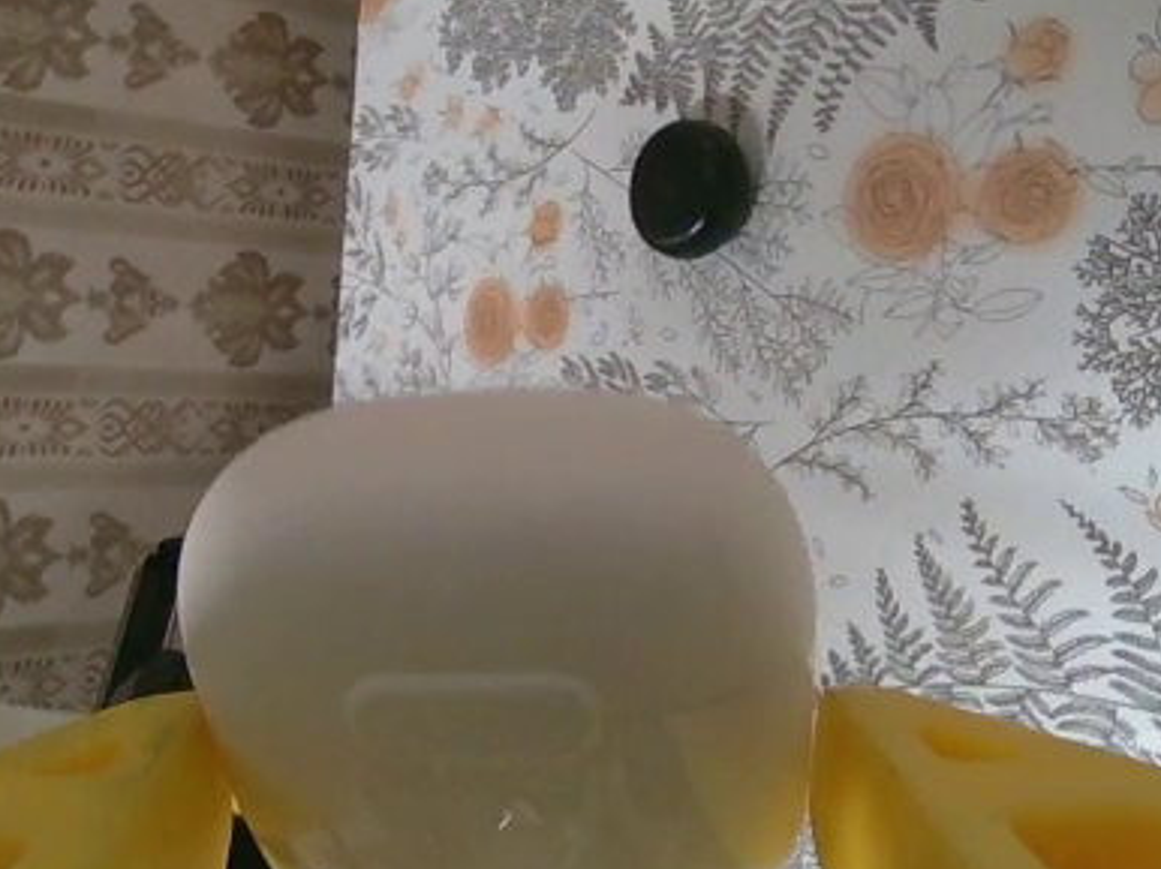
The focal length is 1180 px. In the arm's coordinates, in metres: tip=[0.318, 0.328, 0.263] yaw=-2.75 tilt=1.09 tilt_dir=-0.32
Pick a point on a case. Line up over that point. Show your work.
Case: pixel (500, 632)
Where the gripper would land: (523, 747)
Gap right in the image ≈ 0.013 m
Gap up in the image ≈ 0.011 m
Image right, in the arm's axes = (cos(yaw), sin(yaw)) = (cos(-2.75), sin(-2.75)) = (-0.924, -0.382)
Image up, in the arm's axes = (-sin(yaw), cos(yaw)) = (0.382, -0.924)
Move = gap right × image right + gap up × image up = 0.013 × (-0.924, -0.382) + 0.011 × (0.382, -0.924) = (-0.008, -0.015) m
New position = tip + move = (0.318, 0.328) + (-0.008, -0.015) = (0.310, 0.313) m
Length of the move = √((-0.008)² + (-0.015)²) = 0.017 m
Lined up before the move (within 0.02 m)? 0.017 < 0.02, so yes
